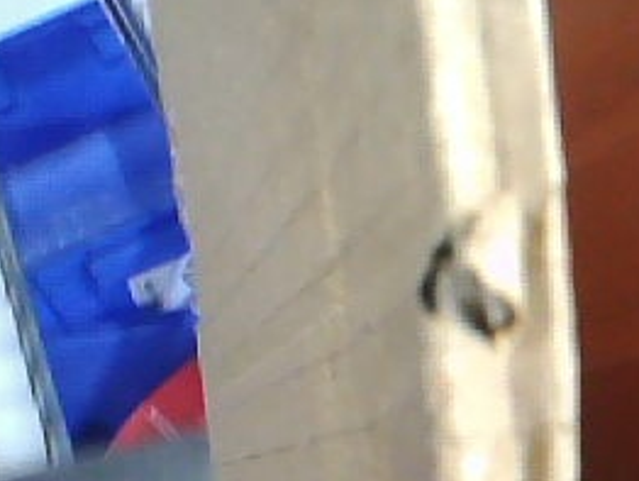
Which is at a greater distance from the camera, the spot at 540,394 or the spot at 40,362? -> the spot at 40,362
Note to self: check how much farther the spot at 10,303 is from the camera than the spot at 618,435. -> about 44.8 cm
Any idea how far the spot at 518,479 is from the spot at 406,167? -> about 2.5 cm
